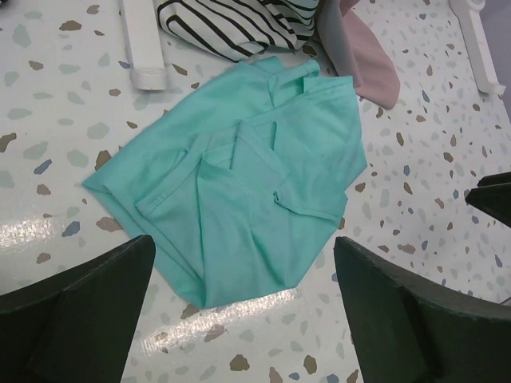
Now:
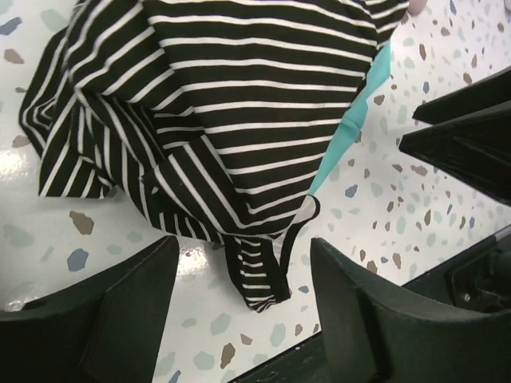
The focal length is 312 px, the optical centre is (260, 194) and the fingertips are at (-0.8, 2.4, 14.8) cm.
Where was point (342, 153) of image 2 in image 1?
[326, 239]
